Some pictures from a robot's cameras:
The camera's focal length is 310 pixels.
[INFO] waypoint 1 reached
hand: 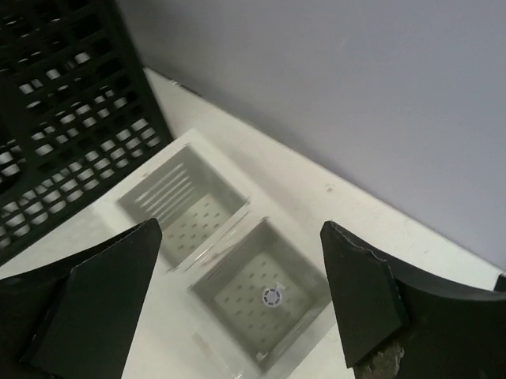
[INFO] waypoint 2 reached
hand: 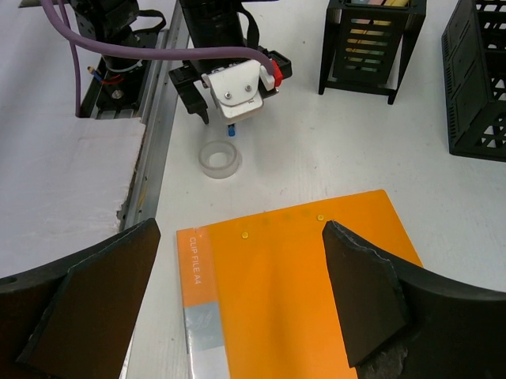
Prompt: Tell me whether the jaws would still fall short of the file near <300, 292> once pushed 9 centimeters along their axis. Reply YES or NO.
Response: NO

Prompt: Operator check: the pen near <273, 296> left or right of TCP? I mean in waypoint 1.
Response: Right

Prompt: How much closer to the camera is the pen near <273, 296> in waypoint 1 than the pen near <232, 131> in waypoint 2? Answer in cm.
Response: 10.5 centimeters

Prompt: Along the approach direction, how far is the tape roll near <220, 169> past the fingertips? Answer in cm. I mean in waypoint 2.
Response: 18.9 centimeters

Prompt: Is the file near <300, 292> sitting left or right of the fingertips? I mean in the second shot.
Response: Right

